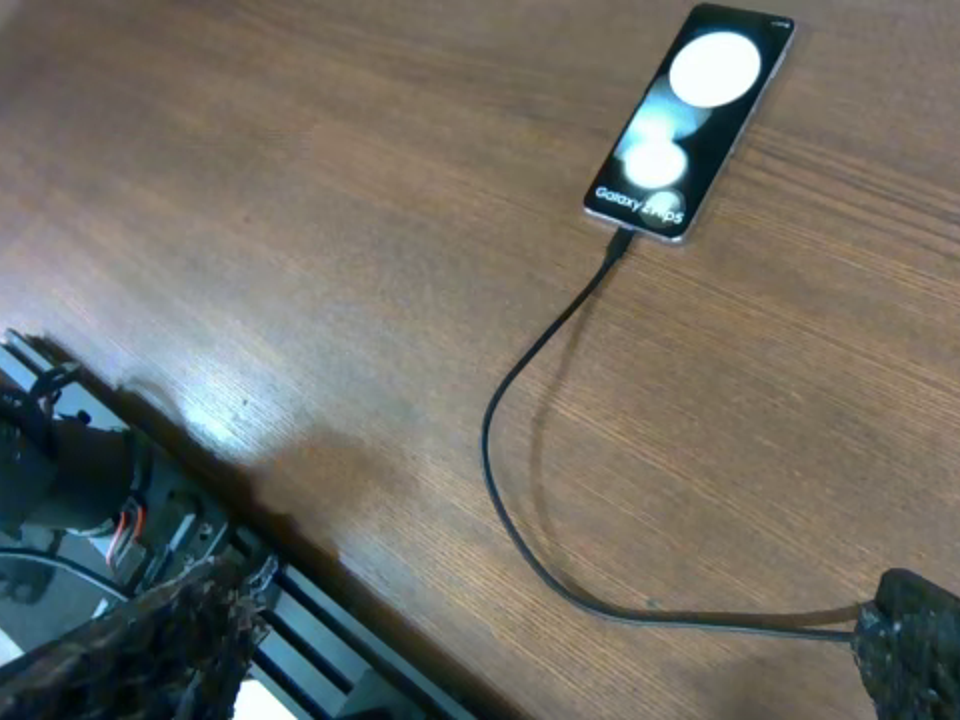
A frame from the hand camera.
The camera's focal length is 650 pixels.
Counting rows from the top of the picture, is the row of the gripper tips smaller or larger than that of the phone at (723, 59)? larger
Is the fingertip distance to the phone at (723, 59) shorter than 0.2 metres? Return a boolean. false
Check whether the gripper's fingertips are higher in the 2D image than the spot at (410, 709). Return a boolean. true
